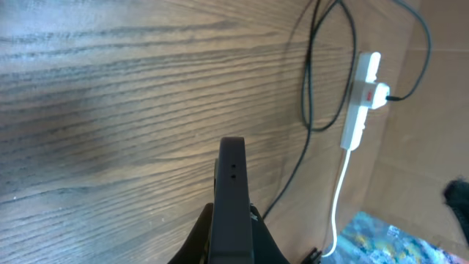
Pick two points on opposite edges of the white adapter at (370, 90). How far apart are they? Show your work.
True span: about 20.5 cm
Endpoints: (357, 147), (379, 52)
Apparent span = sqrt((379 - 357)^2 + (147 - 52)^2) = 98 px
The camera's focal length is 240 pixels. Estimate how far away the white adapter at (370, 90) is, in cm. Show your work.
Depth = focal length * true span / apparent span = 240 * 20.5 / 98 = 50.2 cm
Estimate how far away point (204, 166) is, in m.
0.250
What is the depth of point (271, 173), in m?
0.353
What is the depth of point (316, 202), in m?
0.529
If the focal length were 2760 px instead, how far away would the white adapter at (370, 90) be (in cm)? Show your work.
Depth = focal length * true span / apparent span = 2760 * 20.5 / 98 = 577.3 cm
